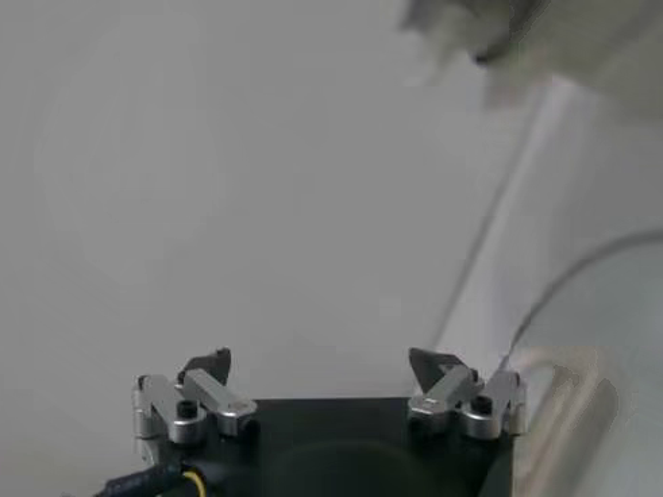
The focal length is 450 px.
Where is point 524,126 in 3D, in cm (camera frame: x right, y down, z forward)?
(26.2, -16.6, 62.6)

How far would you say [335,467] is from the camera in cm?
13.6

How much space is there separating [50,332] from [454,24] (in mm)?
736

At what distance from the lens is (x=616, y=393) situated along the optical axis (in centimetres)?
30.5

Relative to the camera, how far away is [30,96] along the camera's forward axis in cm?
63.1

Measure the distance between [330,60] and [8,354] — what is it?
703mm

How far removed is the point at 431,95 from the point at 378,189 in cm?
14.6

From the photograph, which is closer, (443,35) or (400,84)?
(443,35)

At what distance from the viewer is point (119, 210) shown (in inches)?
25.95

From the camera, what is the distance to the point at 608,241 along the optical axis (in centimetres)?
37.6

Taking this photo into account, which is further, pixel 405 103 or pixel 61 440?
pixel 61 440

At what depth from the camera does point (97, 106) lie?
633 millimetres

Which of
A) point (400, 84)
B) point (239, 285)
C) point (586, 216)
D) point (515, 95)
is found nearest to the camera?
point (515, 95)

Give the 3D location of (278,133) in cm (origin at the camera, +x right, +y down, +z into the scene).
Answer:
(-7.7, -16.6, 63.5)

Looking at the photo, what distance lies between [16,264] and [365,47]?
24.94 inches

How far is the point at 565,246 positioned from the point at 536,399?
15.1 centimetres

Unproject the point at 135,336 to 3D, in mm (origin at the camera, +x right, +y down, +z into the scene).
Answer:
(-318, 143, 693)

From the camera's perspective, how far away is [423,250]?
25.88 inches

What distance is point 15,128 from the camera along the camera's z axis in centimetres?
63.9

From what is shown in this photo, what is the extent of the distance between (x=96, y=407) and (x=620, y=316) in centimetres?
74.9

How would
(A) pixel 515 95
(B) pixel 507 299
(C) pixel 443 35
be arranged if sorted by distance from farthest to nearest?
(B) pixel 507 299 → (A) pixel 515 95 → (C) pixel 443 35

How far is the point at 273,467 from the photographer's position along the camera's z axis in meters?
0.14

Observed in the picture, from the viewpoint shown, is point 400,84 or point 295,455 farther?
point 400,84
